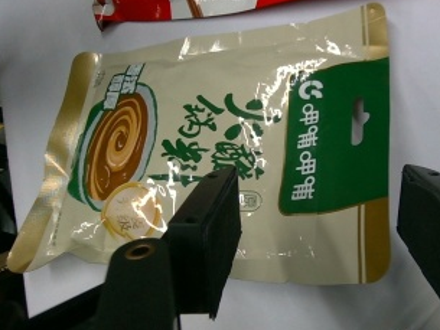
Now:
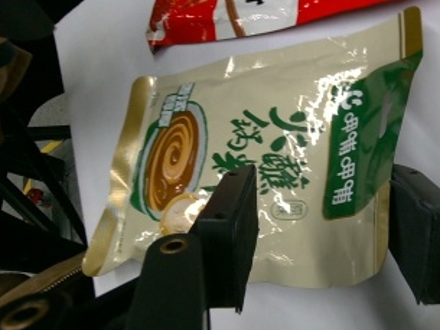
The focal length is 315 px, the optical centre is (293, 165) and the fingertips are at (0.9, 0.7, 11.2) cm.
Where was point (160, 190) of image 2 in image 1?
[103, 178]
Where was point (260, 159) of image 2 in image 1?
[213, 147]
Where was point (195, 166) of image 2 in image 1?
[143, 153]
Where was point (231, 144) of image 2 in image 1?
[183, 131]
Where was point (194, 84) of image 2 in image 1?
[144, 64]
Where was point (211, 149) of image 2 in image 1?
[160, 135]
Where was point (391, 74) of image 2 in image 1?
[357, 70]
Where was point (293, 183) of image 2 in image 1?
[247, 173]
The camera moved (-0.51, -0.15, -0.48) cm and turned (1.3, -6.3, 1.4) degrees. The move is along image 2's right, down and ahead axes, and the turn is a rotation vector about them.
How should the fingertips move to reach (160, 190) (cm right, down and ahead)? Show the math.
Same point in image 1: (103, 178)
Lens distortion: small, but there's too little parallax to triangulate reliably
Estimated depth ≈ 16.6 cm
Right of the camera = (x − centre x) × depth ÷ focal length = (160 − 293) × 16.6 ÷ 315 = -7.0 cm
Down from the camera = (y − centre y) × depth ÷ focal length = (190 − 165) × 16.6 ÷ 315 = 1.3 cm
Offset = (right, down, depth) − fingertips = (-7.0, 1.3, 16.6) − (0.9, 0.7, 11.2) = (-7.9, 0.6, 5.4) cm
Between the fingers? no
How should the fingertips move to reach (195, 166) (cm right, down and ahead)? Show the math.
Same point in image 1: (143, 153)
Lens distortion: small, but there's too little parallax to triangulate reliably
Estimated depth ≈ 16.3 cm
Right of the camera = (x − centre x) × depth ÷ focal length = (195 − 293) × 16.3 ÷ 315 = -5.1 cm
Down from the camera = (y − centre y) × depth ÷ focal length = (166 − 165) × 16.3 ÷ 315 = 0.1 cm
Offset = (right, down, depth) − fingertips = (-5.1, 0.1, 16.3) − (0.9, 0.7, 11.2) = (-6.0, -0.6, 5.1) cm
Between the fingers? no
